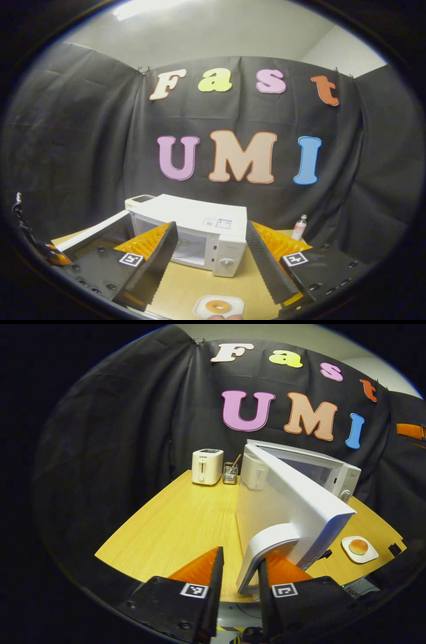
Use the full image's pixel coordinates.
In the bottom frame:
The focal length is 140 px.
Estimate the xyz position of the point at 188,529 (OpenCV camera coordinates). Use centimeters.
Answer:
(-7.1, 13.7, 36.6)

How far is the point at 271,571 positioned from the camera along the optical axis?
80mm

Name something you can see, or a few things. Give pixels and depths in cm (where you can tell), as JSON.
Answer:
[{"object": "white door handle", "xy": [263, 551], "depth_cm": 9.8}, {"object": "wooden table", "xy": [169, 528], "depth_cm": 36.3}, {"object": "small wire holder", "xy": [230, 473]}, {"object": "white toaster", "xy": [207, 466], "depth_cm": 60.0}, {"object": "microwave door", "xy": [294, 501], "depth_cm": 11.1}]

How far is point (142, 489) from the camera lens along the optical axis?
70.9 centimetres

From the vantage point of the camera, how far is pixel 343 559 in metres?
0.195

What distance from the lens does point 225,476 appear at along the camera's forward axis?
0.704 metres

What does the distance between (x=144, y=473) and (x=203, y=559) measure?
28.57 inches

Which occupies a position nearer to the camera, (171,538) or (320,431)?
(171,538)

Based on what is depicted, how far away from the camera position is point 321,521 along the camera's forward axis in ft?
0.236

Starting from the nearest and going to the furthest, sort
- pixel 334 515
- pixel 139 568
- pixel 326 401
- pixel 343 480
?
1. pixel 334 515
2. pixel 139 568
3. pixel 343 480
4. pixel 326 401

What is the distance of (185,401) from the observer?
2.379 ft

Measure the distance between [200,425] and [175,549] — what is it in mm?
736

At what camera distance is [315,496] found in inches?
3.62

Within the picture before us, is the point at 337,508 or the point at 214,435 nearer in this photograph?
the point at 337,508

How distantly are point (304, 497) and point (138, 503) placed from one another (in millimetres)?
758

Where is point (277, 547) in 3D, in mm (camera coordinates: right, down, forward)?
(49, 58, 95)

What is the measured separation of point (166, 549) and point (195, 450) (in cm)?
68.5

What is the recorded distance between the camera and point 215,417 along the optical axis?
741mm
